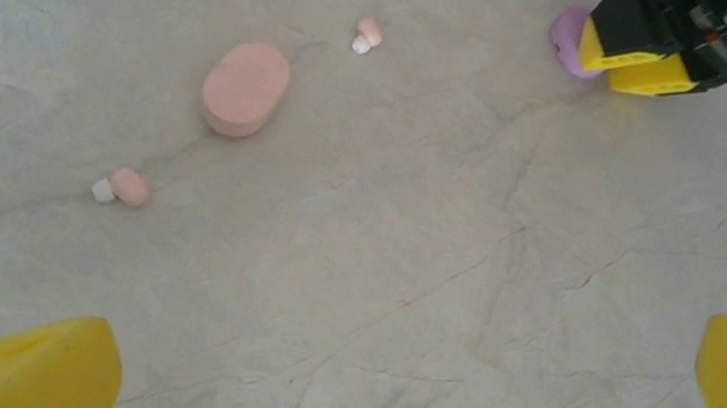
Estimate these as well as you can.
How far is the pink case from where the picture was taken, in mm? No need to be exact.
~332 millimeters

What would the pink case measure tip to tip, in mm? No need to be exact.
~62 millimeters

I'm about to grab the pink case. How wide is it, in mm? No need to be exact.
~43 millimeters

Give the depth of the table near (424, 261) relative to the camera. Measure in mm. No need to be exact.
~345 millimeters

